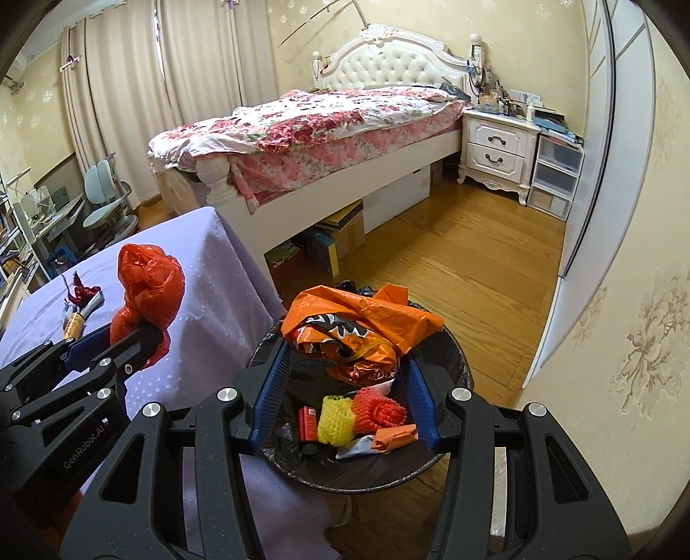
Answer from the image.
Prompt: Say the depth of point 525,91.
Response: 1260 mm, roughly.

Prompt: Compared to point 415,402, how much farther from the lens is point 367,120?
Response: 826 mm, approximately.

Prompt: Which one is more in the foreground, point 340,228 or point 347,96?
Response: Pretty sure it's point 340,228.

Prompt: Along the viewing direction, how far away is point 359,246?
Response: I'd estimate 1261 mm.

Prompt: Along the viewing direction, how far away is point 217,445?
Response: Point 217,445 sits about 52 mm away.

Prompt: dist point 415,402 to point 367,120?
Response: Just about 1063 mm.

